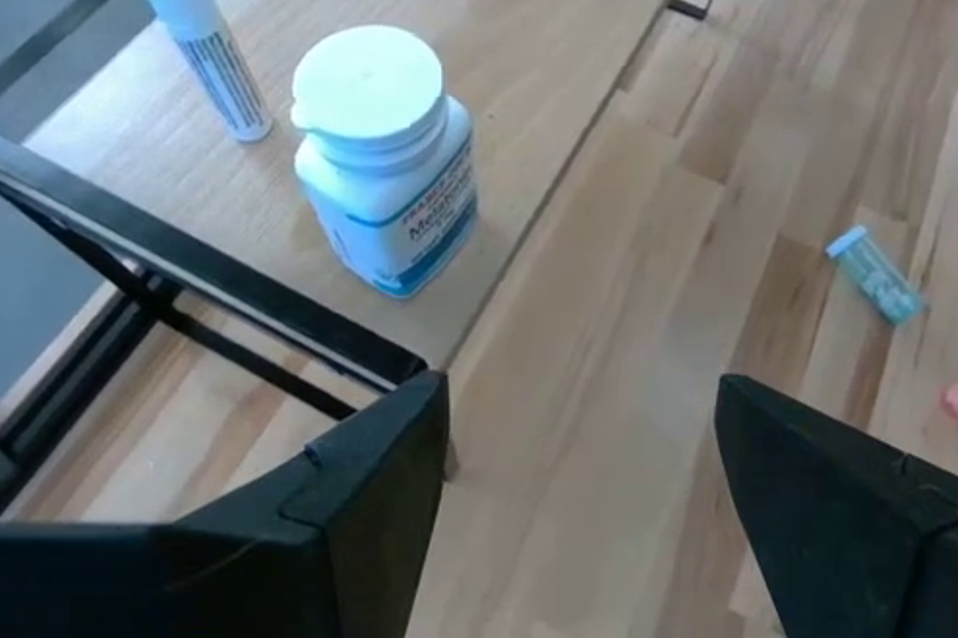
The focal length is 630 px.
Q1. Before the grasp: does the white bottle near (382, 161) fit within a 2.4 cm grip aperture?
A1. no

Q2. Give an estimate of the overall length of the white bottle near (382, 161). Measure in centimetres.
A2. 8.3 cm

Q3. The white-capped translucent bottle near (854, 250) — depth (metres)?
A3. 0.396 m

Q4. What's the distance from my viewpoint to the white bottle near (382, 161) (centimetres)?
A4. 16.4 cm

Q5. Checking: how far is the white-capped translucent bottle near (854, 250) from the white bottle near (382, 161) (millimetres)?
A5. 335 mm

